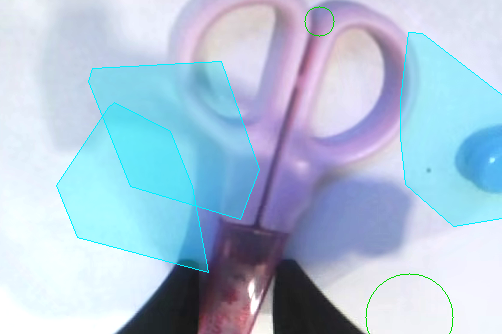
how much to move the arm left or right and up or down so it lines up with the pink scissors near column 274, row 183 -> right: 0.9cm; up: 3.7cm
